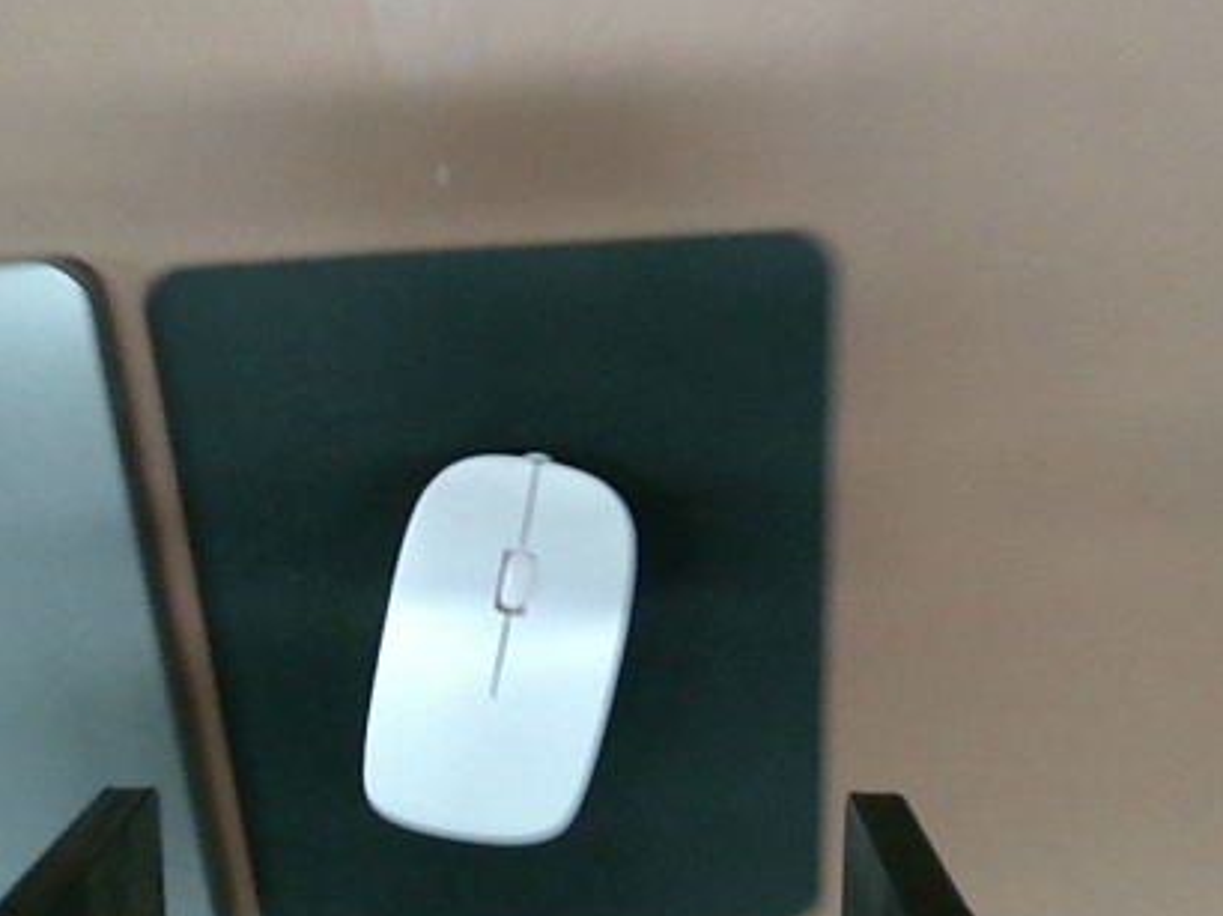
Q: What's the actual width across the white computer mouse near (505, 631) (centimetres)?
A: Approx. 5.8 centimetres
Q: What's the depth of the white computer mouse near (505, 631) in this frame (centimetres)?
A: Approx. 28.7 centimetres
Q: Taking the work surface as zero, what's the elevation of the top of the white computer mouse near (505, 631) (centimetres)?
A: Approx. 1.7 centimetres
